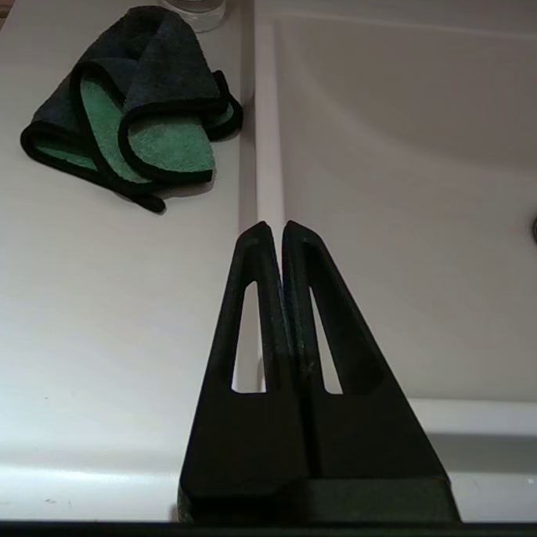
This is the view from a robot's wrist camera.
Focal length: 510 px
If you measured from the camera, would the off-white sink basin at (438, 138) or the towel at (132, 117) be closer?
the towel
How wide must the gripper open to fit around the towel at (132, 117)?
about 0.128 m
